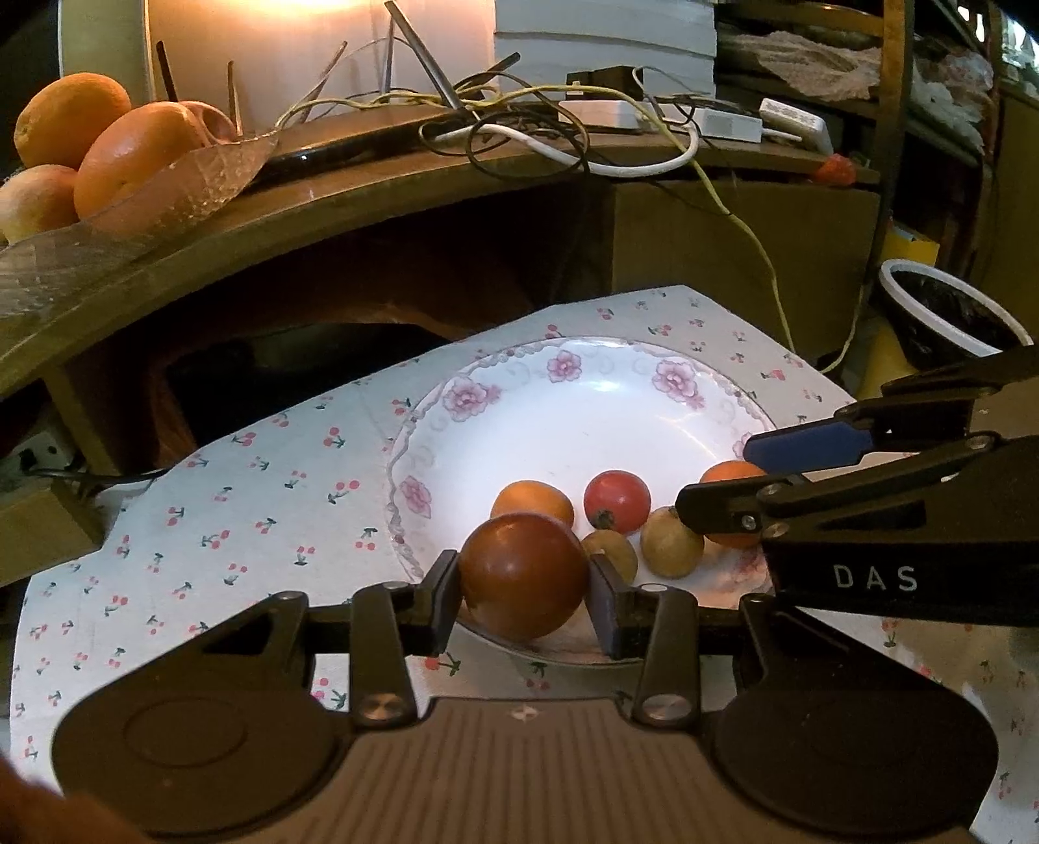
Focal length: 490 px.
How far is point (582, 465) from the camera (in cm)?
24.1
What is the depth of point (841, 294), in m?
0.502
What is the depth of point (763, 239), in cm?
39.4
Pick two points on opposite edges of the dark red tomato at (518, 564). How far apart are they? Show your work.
True span ≈ 3.9 cm
Edge pixels: (499, 516), (547, 635)
Span in pixels = √((547 − 499)² + (635 − 516)²) = 128 px
